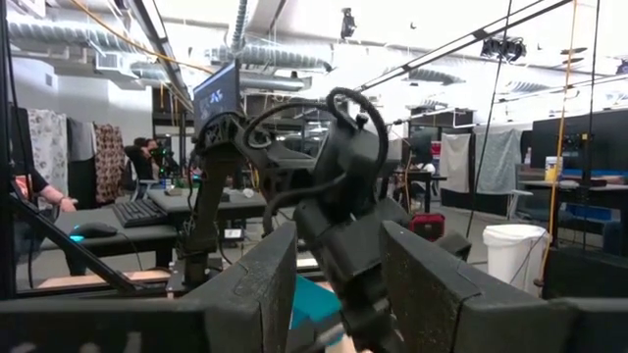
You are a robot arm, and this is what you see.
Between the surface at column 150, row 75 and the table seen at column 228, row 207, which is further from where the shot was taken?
the surface at column 150, row 75

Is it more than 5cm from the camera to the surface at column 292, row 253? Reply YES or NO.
YES

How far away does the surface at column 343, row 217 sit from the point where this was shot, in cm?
29.8cm

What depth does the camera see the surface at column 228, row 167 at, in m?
0.594m

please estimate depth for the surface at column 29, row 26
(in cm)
371.9cm

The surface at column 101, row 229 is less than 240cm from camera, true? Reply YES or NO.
YES

